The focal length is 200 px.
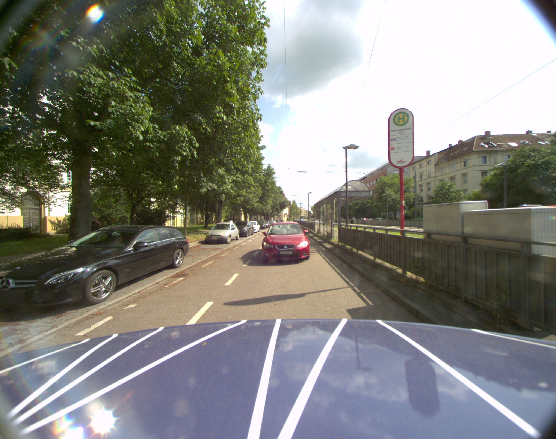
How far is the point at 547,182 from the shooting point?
19018mm

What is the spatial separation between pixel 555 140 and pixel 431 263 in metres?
50.5

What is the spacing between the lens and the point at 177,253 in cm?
691

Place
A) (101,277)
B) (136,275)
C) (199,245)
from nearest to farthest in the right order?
(101,277), (136,275), (199,245)

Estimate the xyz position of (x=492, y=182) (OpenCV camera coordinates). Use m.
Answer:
(25.66, -4.73, 23.51)

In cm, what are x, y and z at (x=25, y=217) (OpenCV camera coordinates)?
(-2605, -48, 2008)

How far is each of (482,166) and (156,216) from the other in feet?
207

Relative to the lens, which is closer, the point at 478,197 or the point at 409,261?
the point at 409,261

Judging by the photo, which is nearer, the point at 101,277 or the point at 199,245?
the point at 101,277

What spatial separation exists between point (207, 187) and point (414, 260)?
1377cm

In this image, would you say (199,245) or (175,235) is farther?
(199,245)

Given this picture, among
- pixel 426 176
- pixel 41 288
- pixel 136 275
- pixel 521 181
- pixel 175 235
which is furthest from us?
pixel 426 176

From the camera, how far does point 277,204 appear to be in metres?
64.3

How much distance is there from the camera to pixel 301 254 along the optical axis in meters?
6.87

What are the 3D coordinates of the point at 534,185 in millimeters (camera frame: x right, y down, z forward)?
(25641, -3673, 19608)

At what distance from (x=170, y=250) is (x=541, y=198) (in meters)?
32.8

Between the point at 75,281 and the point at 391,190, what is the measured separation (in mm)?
49256

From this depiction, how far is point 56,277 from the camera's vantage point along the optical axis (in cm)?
336

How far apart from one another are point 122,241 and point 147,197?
12.8 metres

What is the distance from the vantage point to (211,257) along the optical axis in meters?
9.21

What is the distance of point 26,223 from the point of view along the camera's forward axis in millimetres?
20110

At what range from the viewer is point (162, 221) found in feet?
99.8

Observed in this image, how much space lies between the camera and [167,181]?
13.1 metres
